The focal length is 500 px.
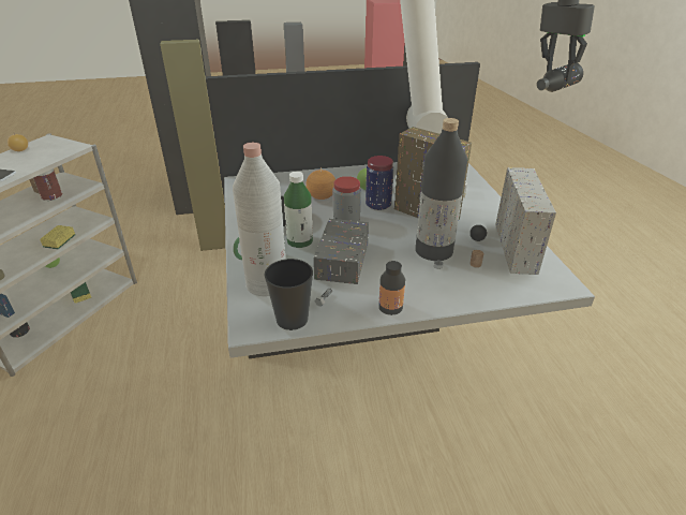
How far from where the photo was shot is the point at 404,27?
1.25m

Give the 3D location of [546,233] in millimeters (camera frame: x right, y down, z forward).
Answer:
(419, -50, 1039)

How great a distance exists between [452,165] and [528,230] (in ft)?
0.69

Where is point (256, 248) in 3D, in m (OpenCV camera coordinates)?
(-0.166, -0.018, 0.971)

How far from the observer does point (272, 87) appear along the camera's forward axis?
4.478 ft

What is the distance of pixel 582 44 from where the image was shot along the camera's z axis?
126.6 centimetres

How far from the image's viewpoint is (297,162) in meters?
1.50

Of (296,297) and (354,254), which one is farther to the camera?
(354,254)

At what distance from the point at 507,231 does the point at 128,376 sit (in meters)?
1.45

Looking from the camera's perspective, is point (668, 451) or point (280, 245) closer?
point (280, 245)

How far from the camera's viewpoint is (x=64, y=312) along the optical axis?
211.6cm

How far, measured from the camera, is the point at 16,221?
1780mm

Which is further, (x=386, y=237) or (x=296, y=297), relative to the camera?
(x=386, y=237)

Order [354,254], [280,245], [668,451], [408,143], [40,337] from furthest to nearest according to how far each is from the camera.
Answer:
[40,337] → [668,451] → [408,143] → [354,254] → [280,245]

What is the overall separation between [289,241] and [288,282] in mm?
228

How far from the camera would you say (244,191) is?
35.70 inches

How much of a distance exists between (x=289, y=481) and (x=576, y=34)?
1.46 m

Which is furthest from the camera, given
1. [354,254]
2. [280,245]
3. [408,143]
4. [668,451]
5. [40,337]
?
[40,337]

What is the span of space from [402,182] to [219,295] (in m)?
1.24

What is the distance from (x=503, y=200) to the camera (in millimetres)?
1202

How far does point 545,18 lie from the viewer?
4.285ft

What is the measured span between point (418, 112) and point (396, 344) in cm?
96.9

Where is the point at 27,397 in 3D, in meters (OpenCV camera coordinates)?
(-1.113, 0.493, 1.778)
